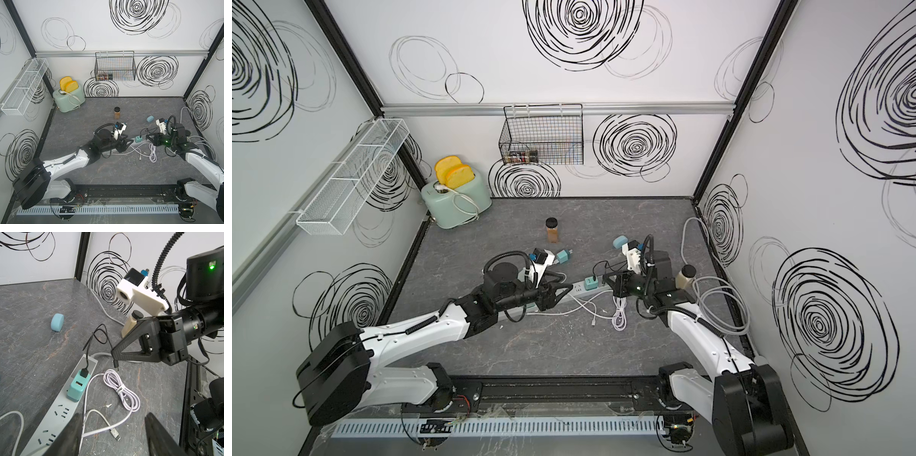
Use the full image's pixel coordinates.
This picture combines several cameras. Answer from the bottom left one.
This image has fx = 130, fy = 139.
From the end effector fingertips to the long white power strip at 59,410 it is 17.6 centimeters.
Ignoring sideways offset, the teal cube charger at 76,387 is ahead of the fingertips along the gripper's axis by 10.4 centimeters.
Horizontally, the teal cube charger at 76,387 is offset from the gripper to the left.
